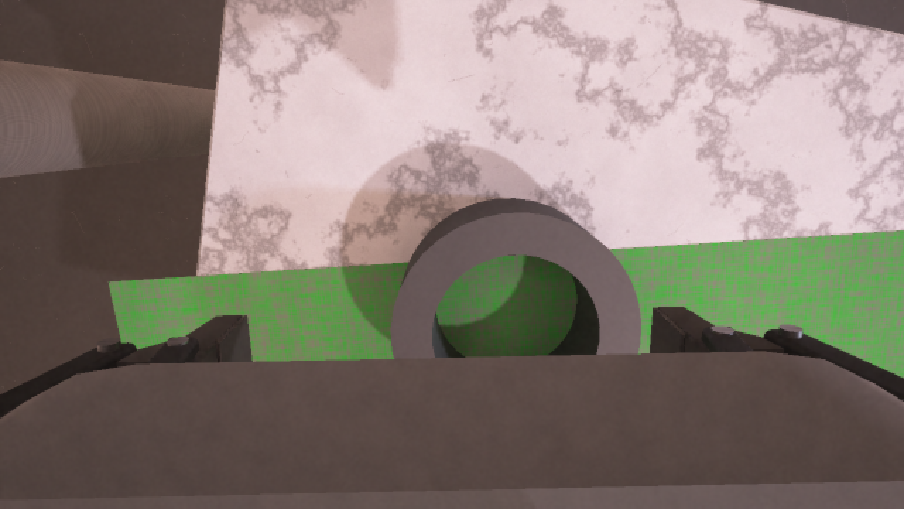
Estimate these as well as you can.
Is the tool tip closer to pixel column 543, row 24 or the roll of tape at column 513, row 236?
the roll of tape at column 513, row 236

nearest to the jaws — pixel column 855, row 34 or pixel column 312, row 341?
pixel column 312, row 341

